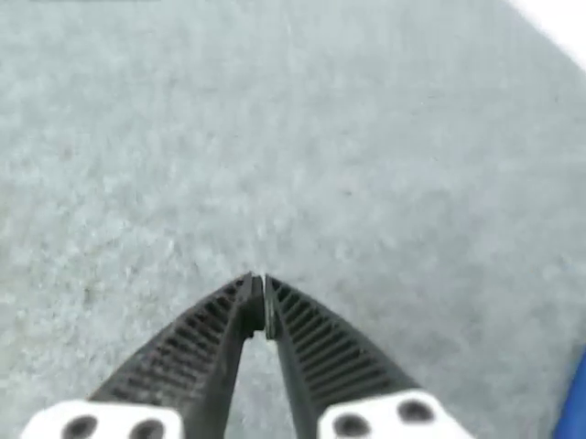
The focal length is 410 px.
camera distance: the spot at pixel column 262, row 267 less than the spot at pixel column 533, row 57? yes
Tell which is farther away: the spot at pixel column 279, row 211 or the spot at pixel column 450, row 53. the spot at pixel column 450, row 53
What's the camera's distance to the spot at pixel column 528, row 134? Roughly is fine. 0.30 metres
